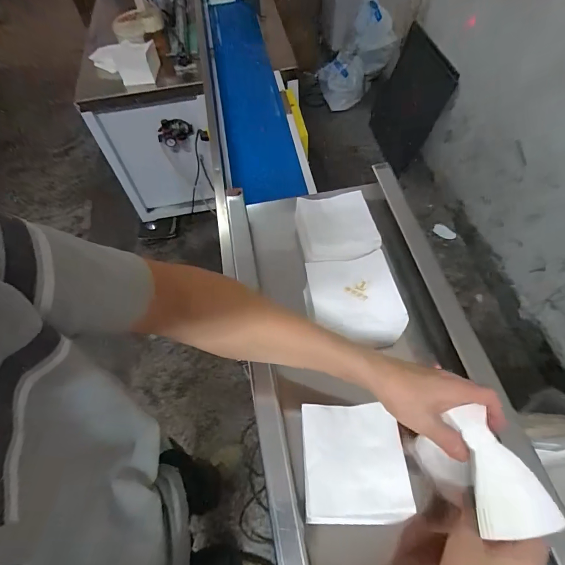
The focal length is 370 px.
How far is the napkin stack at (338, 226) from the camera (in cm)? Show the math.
Edges: (296, 226), (376, 226)
Physical size: about 12.7 cm
Size in the image = 376 - 296 = 80 px
Distance from the camera = focal length * physical size / size in the image = 370 * 12.7 / 80 = 58.7 cm
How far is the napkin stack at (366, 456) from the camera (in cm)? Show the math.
Edges: (358, 405), (358, 524)
Physical size: about 13.9 cm
Size in the image = 524 - 405 = 119 px
Distance from the camera = focal length * physical size / size in the image = 370 * 13.9 / 119 = 43.2 cm
